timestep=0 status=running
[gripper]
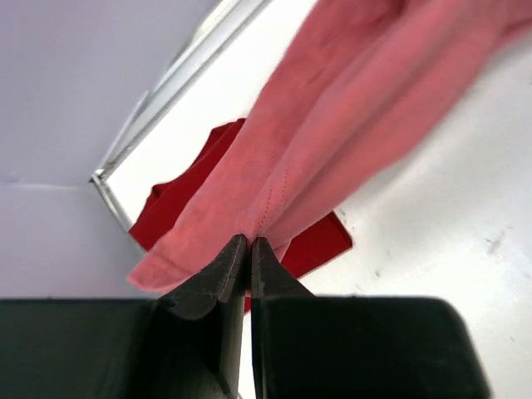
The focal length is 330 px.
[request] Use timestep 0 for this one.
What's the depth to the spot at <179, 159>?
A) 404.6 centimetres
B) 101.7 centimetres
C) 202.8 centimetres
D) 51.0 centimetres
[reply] D) 51.0 centimetres
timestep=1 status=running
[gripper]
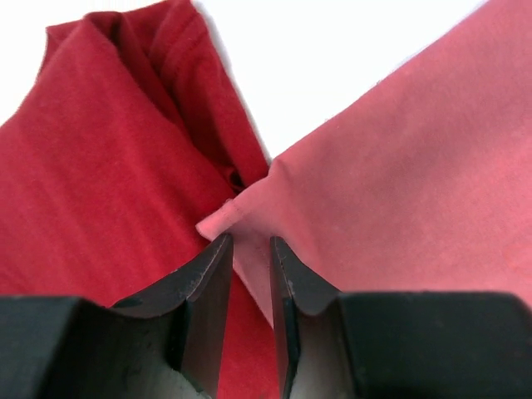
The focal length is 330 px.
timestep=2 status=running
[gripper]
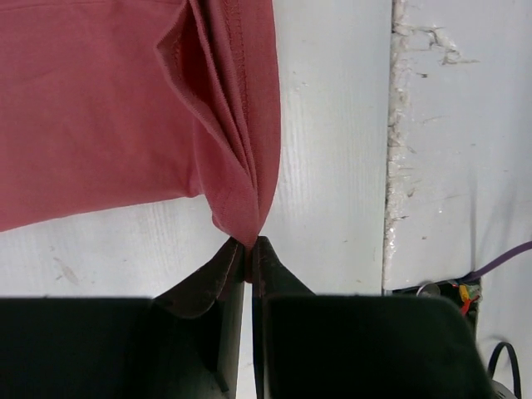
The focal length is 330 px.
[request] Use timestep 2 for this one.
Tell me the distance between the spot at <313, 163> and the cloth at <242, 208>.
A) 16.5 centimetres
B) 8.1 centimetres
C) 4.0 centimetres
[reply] A) 16.5 centimetres
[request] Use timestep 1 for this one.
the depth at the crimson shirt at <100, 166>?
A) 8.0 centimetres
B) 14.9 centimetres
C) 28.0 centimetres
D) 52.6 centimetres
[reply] B) 14.9 centimetres
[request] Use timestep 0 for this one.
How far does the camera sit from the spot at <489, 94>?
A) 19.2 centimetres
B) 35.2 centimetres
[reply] B) 35.2 centimetres
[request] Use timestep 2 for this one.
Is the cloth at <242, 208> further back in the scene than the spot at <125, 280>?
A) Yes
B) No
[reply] B) No
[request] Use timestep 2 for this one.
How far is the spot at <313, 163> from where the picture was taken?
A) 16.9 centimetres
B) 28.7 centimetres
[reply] B) 28.7 centimetres
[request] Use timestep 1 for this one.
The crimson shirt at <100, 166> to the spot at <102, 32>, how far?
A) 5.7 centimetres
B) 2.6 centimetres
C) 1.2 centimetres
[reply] A) 5.7 centimetres
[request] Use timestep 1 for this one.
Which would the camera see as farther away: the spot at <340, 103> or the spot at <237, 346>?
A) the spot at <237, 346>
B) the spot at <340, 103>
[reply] A) the spot at <237, 346>
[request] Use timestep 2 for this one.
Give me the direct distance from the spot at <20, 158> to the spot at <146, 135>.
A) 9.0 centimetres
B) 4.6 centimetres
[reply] A) 9.0 centimetres
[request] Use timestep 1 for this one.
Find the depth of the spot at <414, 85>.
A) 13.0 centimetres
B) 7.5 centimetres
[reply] A) 13.0 centimetres
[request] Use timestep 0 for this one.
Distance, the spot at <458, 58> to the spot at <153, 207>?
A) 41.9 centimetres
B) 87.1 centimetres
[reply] A) 41.9 centimetres
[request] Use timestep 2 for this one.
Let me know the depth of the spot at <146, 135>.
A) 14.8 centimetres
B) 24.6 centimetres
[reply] B) 24.6 centimetres
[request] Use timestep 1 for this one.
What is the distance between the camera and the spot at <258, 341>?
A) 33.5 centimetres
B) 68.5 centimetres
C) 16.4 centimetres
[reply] C) 16.4 centimetres
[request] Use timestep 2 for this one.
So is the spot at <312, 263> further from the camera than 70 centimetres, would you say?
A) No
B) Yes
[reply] A) No
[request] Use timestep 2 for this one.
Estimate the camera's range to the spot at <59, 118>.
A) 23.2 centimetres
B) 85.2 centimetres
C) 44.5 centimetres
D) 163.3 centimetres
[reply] A) 23.2 centimetres
